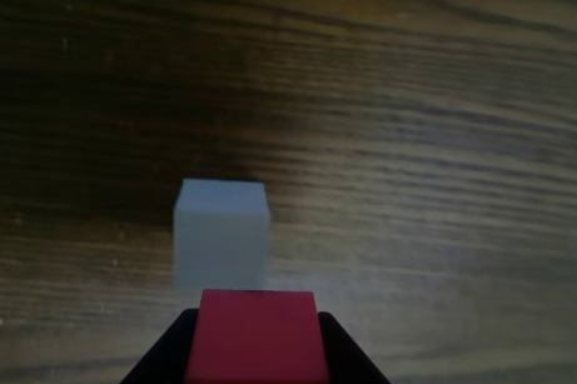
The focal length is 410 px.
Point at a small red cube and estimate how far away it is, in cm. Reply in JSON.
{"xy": [255, 360], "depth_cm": 7.3}
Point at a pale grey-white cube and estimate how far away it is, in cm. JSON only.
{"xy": [223, 218], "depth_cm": 12.8}
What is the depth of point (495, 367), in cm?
16.4
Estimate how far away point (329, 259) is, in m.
0.144
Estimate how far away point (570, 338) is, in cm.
16.2
